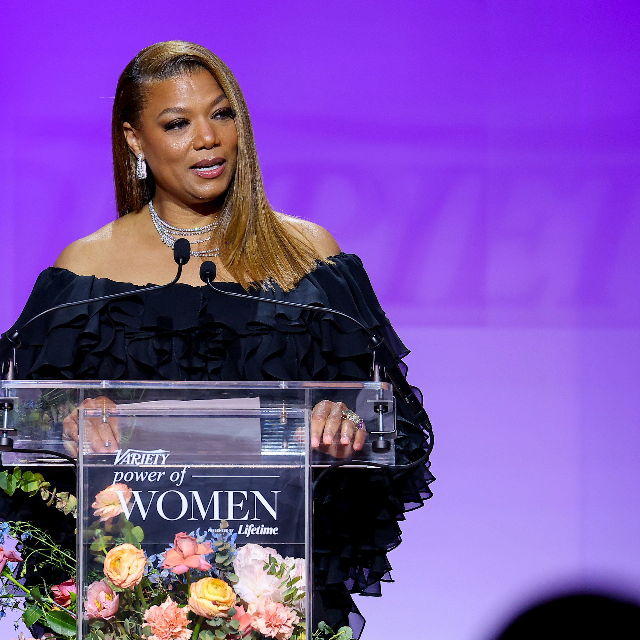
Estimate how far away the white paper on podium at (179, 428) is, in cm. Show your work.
Endpoints: (119, 431), (260, 427)
Real span ≈ 23.2 cm
Span in the image = sqrt((260 - 119)^2 + (431 - 427)^2) = 141 px
Focal length ≈ 8510 px
Distance from the camera = focal length * real span / span in the image = 8510 * 23.2 / 141 = 1400.2 cm
